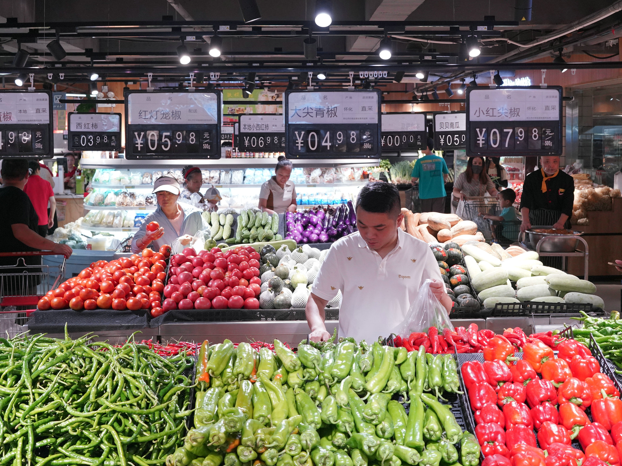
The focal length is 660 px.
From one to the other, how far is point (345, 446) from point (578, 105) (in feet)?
40.8

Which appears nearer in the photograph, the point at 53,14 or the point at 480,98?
the point at 480,98

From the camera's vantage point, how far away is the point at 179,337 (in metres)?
4.98

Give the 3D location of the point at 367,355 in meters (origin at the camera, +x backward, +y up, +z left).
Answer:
(-2.74, -0.51, -0.23)

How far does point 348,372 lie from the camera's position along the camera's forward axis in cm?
264

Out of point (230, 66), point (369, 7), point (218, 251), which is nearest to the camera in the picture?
point (230, 66)

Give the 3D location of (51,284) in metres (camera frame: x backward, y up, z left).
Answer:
(-9.52, -0.73, 3.69)

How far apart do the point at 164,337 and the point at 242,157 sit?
936cm

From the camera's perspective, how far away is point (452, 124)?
1138cm

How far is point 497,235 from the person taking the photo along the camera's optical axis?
975 centimetres

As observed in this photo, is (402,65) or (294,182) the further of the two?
(294,182)

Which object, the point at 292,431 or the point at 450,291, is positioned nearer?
the point at 292,431

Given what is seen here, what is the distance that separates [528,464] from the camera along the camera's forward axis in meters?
2.20

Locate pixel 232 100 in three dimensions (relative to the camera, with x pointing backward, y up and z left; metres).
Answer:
(-16.27, 3.23, 1.92)

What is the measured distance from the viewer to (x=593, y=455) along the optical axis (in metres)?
2.23

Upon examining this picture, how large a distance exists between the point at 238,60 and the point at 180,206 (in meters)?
7.51

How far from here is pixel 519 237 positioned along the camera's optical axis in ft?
29.6

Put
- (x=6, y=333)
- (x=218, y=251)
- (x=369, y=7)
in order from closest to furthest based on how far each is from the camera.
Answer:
(x=6, y=333) < (x=218, y=251) < (x=369, y=7)

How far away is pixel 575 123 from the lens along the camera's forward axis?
1318 centimetres

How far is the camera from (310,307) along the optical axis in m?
3.68

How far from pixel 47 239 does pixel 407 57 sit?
739 cm

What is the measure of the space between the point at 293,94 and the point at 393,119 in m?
4.99

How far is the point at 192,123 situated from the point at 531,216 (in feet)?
17.2
